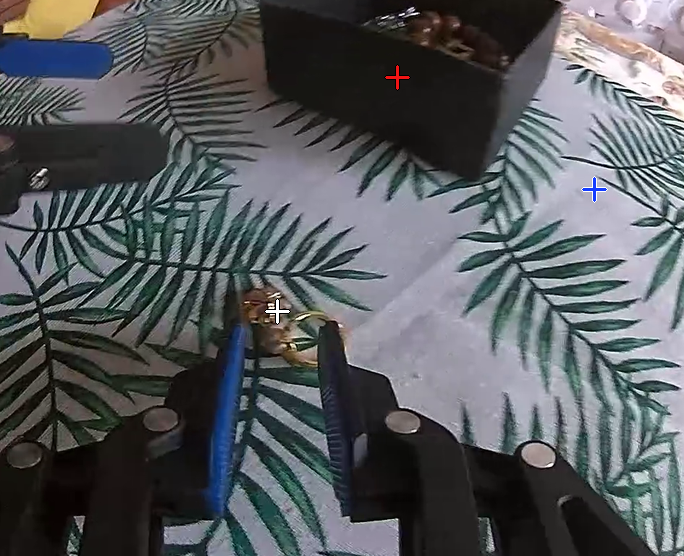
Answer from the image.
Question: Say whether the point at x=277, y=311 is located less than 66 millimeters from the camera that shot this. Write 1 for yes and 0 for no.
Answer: 0

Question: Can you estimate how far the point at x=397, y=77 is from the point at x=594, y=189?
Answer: Best guess: 112 millimeters.

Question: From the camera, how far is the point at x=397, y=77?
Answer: 174 millimeters, roughly.

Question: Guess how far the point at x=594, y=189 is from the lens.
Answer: I'd say 193 millimeters.

